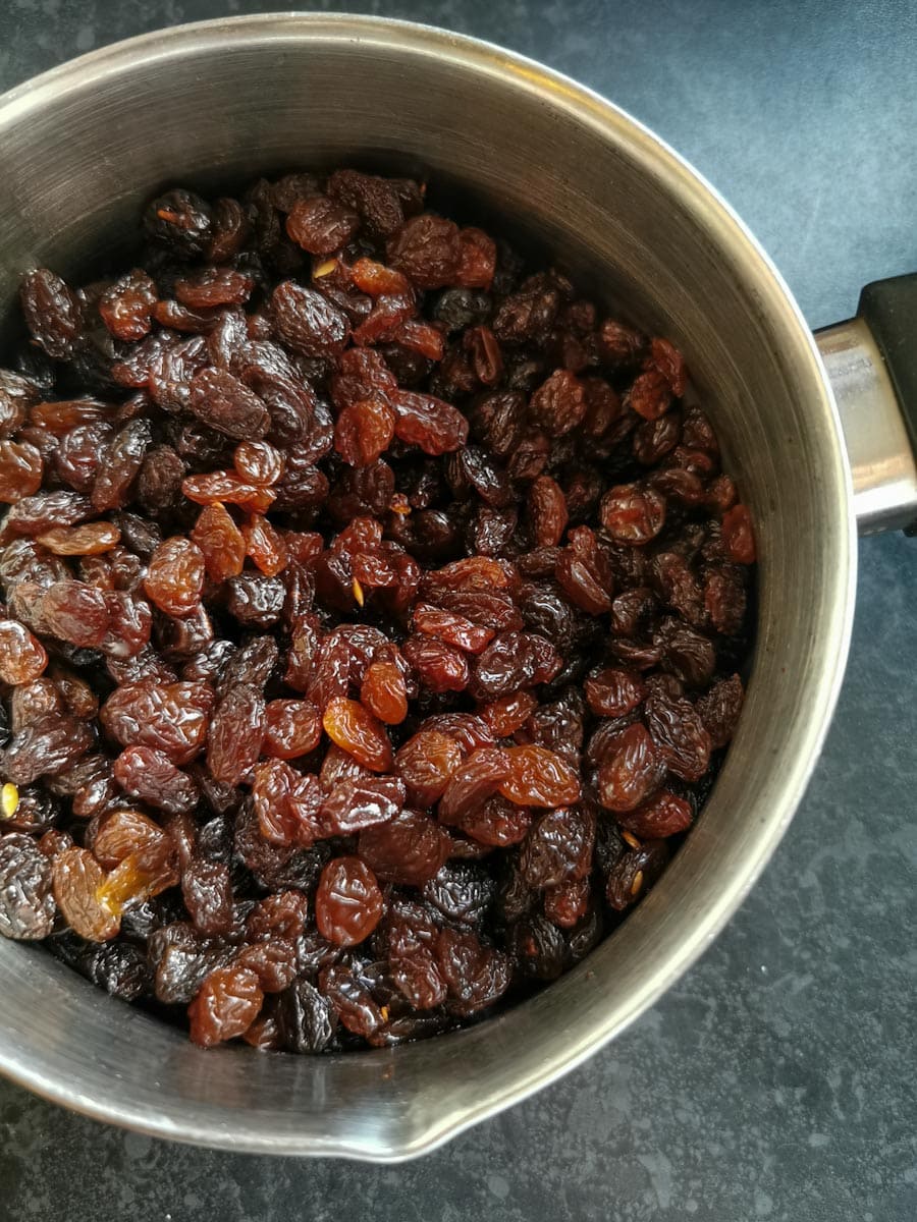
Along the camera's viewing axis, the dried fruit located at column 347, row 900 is 23.7 cm out.
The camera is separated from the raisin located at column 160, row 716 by 24.0 cm.
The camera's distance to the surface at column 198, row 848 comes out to 24.3 cm.
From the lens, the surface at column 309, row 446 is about 25.5 cm away.
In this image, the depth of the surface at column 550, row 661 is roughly 25.2 cm.
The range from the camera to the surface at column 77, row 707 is 24.7 cm.
